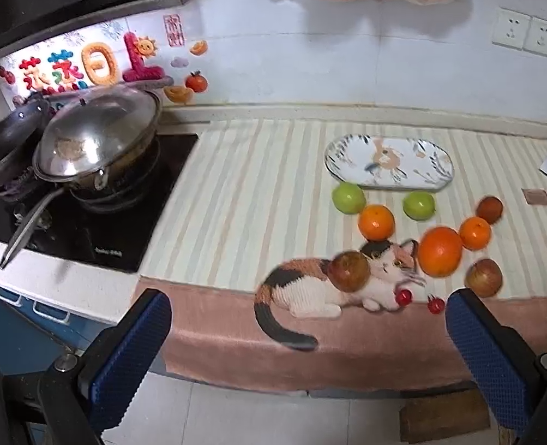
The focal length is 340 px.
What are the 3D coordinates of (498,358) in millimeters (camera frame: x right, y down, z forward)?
(60, 39, 71)

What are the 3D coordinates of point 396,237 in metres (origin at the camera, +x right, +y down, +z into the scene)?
(0.222, 0.030, 0.578)

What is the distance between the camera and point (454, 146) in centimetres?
71.3

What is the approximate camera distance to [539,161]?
651 mm

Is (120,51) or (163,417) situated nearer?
(120,51)

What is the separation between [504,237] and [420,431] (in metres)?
0.69

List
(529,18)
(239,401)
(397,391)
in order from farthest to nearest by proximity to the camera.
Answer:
(239,401), (397,391), (529,18)

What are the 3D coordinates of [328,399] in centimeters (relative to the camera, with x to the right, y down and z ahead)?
(18.5, 65.2, 109.5)

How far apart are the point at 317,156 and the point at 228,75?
301 mm

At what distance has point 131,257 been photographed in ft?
1.99

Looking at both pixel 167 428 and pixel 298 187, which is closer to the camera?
pixel 298 187

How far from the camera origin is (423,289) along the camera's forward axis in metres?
0.51

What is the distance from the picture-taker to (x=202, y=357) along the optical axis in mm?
538

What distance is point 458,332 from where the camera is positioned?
98 millimetres

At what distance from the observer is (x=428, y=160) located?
680 millimetres

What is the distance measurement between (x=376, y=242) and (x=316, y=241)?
10.8 centimetres

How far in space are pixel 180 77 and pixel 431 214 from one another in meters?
0.68

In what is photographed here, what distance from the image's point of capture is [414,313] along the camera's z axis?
1.586 ft

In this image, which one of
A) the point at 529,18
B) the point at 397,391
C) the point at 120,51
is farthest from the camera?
the point at 397,391

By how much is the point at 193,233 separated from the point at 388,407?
0.95 m

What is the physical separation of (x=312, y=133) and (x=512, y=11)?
22.54 inches

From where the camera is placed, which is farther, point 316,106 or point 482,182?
point 316,106

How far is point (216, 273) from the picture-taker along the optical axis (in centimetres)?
57.5
